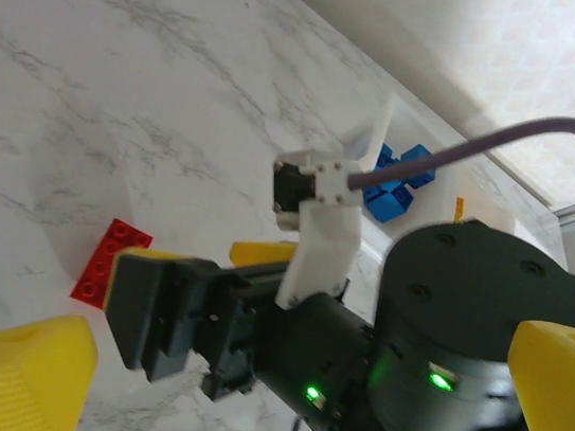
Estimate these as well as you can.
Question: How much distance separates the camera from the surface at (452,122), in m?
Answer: 0.747 meters

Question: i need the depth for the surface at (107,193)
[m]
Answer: 0.327 meters

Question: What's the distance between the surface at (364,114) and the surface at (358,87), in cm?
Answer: 4.6 centimeters

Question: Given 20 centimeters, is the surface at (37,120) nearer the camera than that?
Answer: no

